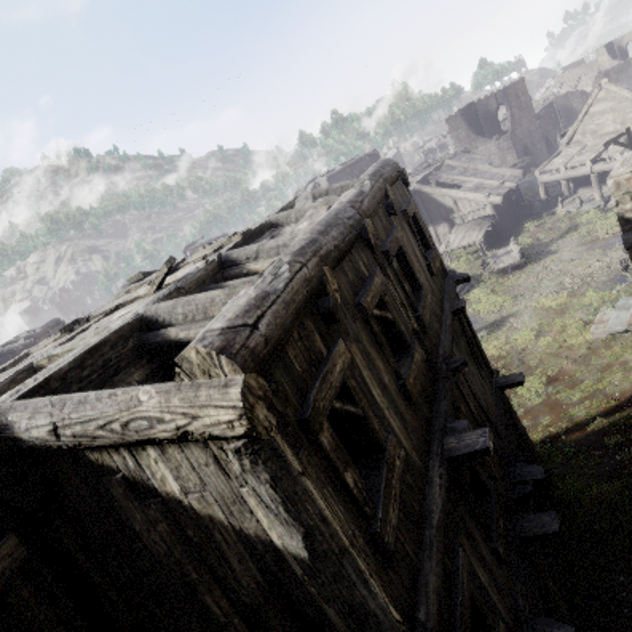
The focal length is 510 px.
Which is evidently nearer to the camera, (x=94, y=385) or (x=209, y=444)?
(x=209, y=444)

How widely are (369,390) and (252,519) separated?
2.14 m

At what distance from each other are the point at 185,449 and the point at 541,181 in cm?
3772

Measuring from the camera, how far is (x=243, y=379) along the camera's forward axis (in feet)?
10.6

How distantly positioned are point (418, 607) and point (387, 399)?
6.81 ft

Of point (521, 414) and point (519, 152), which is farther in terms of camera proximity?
point (519, 152)

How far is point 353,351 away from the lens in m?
5.27

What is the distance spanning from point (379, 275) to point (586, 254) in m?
24.4

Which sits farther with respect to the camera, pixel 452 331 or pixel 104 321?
pixel 452 331

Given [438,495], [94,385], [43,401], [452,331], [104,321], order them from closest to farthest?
[43,401] → [94,385] → [438,495] → [104,321] → [452,331]

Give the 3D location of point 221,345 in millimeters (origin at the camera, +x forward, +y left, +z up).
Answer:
(3333, 631, -202)

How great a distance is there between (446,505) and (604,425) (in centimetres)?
1236

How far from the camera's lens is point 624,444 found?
14.2m

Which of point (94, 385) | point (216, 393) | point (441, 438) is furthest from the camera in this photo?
point (441, 438)

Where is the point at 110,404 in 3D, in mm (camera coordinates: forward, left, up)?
(3531, 1465, -636)

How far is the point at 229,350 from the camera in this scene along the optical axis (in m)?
3.33

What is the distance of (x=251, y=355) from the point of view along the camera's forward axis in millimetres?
3425

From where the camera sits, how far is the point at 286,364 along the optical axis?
156 inches

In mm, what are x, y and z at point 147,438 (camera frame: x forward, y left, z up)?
(3449, 1177, -855)

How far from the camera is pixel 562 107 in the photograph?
76.1 meters

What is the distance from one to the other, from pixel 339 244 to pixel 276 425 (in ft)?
9.69

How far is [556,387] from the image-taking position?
18.9 meters

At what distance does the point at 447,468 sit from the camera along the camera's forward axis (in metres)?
5.98
